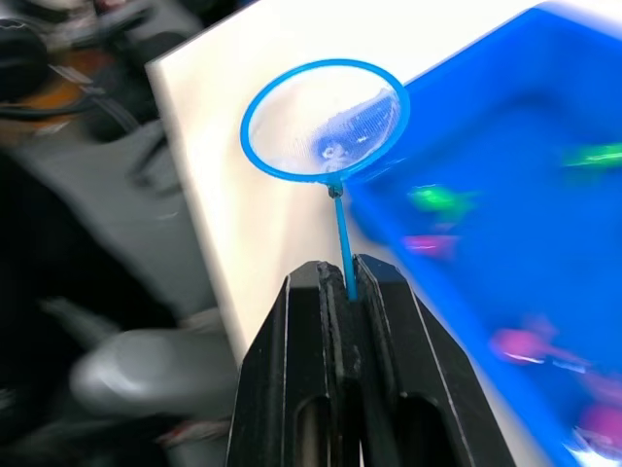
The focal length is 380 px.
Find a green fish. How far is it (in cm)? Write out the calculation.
Position in the image: (432, 198)
Edge pixels: (409, 195), (469, 210)
Span in pixels = √((469 − 409)² + (210 − 195)²) = 62 px
True span ≈ 4.4 cm
Depth = focal length × true span ÷ span in pixels = 380 × 4.4 ÷ 62 = 27.0 cm
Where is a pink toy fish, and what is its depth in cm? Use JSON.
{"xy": [437, 247], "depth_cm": 26.2}
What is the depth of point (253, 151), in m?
0.164
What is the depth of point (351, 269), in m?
0.086
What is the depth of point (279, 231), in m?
0.337
